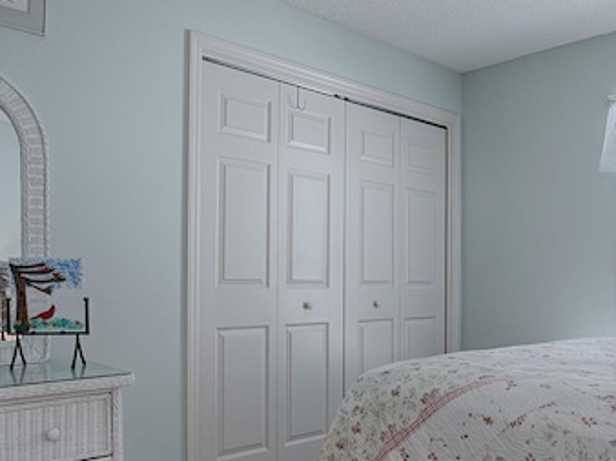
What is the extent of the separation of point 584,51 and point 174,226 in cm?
257

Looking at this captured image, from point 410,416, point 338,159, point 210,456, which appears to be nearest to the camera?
point 410,416

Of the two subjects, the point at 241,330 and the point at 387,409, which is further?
the point at 241,330

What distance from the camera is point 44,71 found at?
2563 millimetres

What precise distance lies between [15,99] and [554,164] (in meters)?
2.88

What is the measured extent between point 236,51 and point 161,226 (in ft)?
3.11

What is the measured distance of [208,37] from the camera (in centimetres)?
305

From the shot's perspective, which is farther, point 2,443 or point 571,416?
point 2,443

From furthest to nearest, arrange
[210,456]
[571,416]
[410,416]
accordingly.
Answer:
[210,456], [410,416], [571,416]

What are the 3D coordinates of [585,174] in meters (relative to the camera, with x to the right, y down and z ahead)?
(1.63, -0.33, 3.59)

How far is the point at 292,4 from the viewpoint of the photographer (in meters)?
3.37

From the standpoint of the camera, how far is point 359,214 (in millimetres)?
3663

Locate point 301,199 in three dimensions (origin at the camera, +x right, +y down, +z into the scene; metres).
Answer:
(-0.03, -0.16, 3.38)

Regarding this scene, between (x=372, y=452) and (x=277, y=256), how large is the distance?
1.59 metres

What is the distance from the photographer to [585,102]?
362 centimetres

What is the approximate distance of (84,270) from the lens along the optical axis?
2582 mm

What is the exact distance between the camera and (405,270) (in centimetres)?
389

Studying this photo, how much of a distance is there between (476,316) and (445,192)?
86 centimetres

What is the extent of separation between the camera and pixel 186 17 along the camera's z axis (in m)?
3.00

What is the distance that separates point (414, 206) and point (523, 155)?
75cm

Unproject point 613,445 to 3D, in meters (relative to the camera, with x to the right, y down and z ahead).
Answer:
(0.68, 0.48, 1.30)

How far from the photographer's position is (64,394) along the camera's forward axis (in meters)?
2.01

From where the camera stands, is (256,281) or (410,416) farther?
(256,281)
